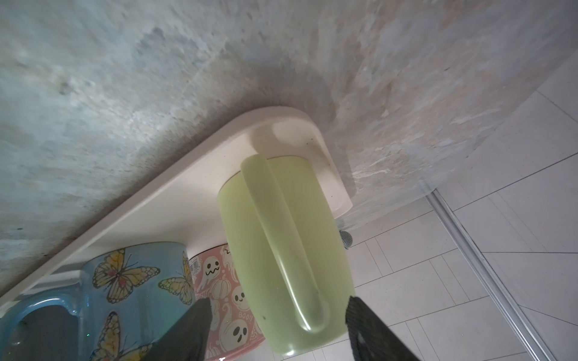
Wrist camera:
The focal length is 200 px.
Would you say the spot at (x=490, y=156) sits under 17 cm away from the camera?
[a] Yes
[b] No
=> [b] No
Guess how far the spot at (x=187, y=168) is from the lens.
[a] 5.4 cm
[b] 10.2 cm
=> [b] 10.2 cm
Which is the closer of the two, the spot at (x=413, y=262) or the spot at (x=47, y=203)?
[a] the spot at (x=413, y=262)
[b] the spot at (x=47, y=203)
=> [b] the spot at (x=47, y=203)
